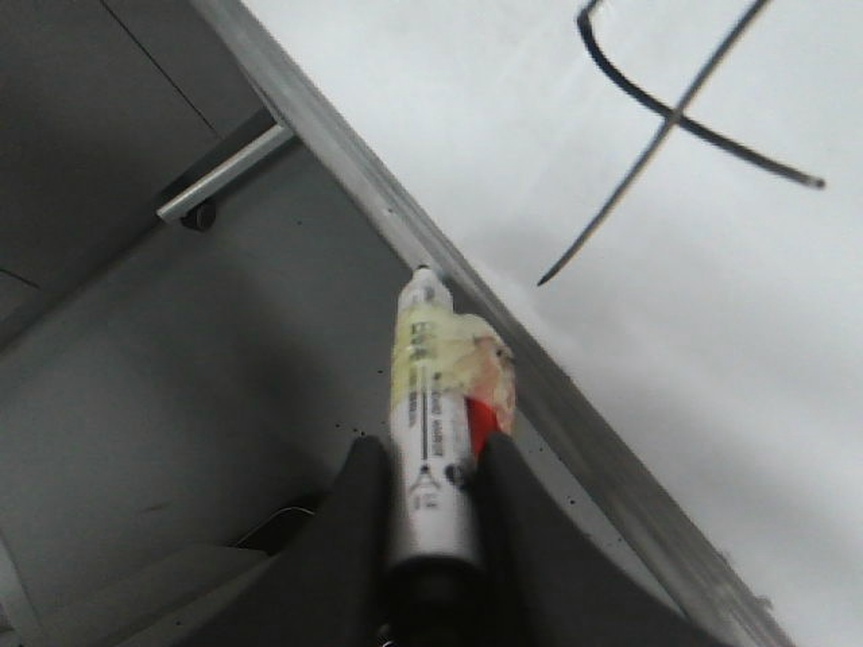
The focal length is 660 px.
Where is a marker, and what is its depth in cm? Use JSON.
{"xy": [433, 560], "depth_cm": 8.8}
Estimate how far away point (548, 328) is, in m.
0.20
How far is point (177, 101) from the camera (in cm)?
105.2
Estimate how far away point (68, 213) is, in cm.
113.8
